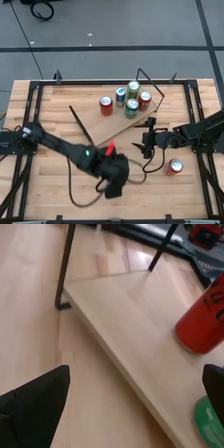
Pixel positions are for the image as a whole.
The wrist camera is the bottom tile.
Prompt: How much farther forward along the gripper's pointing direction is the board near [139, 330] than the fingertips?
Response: Only counting the approach direction, the board near [139, 330] is forward of the fingertip plane by 17 cm.

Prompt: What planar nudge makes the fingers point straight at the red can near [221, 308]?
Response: Getting the TCP in line with the red can near [221, 308] takes 11 cm right and 0 cm up.

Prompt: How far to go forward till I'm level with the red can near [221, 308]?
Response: The red can near [221, 308] lies ahead of the gripper tips, along the gripper axis, by 15 cm.

